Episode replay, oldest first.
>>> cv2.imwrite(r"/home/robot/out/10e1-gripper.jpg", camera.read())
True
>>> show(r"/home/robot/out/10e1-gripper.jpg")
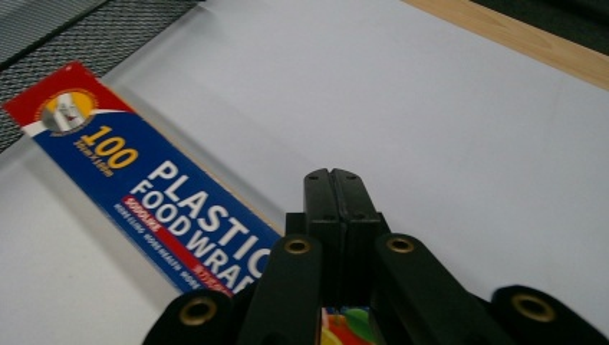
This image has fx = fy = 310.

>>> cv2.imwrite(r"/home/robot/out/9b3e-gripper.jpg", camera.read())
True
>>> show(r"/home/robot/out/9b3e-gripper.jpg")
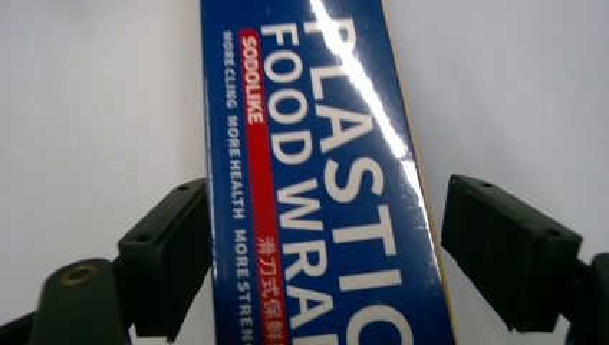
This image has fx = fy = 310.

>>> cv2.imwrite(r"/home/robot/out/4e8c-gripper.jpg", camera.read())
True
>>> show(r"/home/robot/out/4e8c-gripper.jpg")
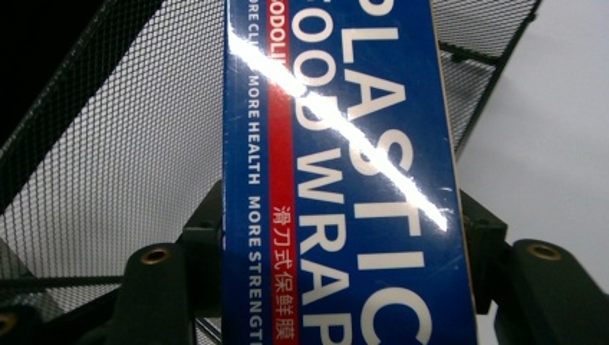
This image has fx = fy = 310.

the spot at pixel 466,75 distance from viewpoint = 25.3 cm
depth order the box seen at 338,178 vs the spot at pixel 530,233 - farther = The spot at pixel 530,233
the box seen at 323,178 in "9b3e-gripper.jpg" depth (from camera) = 7.6 cm
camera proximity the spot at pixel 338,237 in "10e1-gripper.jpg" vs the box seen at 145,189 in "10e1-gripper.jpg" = The spot at pixel 338,237 in "10e1-gripper.jpg"
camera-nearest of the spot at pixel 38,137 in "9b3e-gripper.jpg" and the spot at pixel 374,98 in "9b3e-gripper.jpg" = The spot at pixel 374,98 in "9b3e-gripper.jpg"
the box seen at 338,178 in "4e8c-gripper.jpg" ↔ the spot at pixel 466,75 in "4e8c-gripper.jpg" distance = 23.3 cm
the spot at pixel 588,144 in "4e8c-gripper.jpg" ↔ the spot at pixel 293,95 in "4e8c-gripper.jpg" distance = 24.5 cm
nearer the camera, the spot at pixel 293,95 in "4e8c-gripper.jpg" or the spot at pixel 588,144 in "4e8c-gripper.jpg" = The spot at pixel 293,95 in "4e8c-gripper.jpg"
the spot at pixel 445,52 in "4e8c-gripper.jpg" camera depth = 25.9 cm
